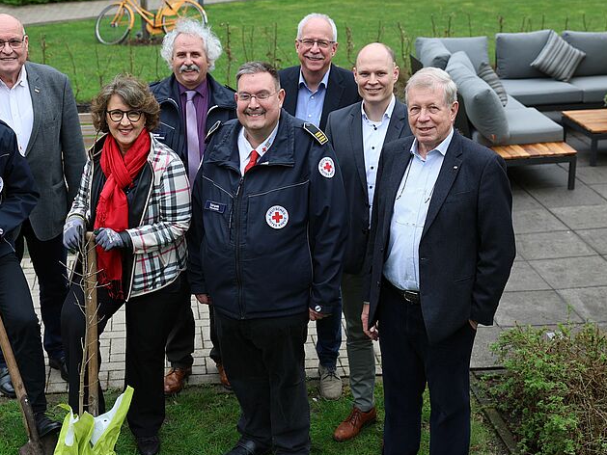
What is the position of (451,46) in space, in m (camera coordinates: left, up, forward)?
(-1.76, 2.16, 11.35)

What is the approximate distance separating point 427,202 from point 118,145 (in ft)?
4.88

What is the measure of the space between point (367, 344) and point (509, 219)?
4.50 ft

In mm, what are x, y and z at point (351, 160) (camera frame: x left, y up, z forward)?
(-237, 329, 4643)

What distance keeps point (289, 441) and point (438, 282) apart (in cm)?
119

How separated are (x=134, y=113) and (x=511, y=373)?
256cm

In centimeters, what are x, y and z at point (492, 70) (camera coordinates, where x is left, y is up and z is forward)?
(-213, 176, 1070)

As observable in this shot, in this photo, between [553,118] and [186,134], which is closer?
[186,134]

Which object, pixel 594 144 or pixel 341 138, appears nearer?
pixel 341 138

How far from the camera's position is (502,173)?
387 cm

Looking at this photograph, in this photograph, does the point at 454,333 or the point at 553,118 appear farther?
the point at 553,118

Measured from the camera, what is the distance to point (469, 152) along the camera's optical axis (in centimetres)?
389

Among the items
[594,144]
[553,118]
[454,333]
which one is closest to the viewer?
[454,333]

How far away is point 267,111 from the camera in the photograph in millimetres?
4186

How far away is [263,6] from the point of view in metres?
20.5

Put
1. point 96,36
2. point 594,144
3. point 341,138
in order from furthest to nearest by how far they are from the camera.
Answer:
point 96,36, point 594,144, point 341,138

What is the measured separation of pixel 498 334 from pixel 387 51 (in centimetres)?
231

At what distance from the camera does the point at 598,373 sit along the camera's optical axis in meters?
4.81

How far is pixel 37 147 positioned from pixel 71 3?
57.9 ft

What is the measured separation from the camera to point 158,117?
448cm

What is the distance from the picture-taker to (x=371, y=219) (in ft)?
14.5

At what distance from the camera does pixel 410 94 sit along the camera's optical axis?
3.92 m

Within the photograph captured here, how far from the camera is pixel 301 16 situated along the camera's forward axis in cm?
1873
